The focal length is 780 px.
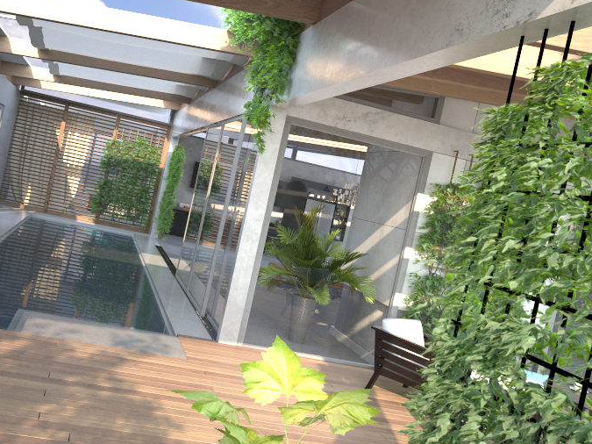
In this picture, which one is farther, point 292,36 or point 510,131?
point 292,36

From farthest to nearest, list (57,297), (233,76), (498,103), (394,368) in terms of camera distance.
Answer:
(233,76) → (57,297) → (498,103) → (394,368)

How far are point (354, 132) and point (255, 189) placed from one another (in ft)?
4.34

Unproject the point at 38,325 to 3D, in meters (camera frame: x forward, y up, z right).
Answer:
(7.63, -1.02, -2.54)

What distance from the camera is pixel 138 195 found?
70.3ft

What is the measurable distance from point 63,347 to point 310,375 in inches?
240

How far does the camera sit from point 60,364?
6.38 meters

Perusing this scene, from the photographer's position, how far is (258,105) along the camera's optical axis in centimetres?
860

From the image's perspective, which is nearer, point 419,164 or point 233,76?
point 419,164

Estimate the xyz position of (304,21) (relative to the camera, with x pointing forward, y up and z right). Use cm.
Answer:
(736, 190, 8)

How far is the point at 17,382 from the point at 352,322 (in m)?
4.39

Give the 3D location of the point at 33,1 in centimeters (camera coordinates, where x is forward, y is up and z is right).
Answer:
(916, 262, -311)

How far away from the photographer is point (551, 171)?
3.17 metres

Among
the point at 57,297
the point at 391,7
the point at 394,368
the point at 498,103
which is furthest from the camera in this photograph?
the point at 57,297

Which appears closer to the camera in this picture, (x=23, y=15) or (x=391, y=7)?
(x=391, y=7)

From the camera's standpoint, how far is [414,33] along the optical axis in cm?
473

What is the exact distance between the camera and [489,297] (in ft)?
11.1

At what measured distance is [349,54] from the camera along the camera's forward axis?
5990 millimetres

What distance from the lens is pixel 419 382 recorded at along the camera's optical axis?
24.9 feet

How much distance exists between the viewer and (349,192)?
9.00 metres

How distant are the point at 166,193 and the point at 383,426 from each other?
14.2 meters

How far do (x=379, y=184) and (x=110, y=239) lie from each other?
420 inches

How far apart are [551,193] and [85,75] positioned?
14689mm
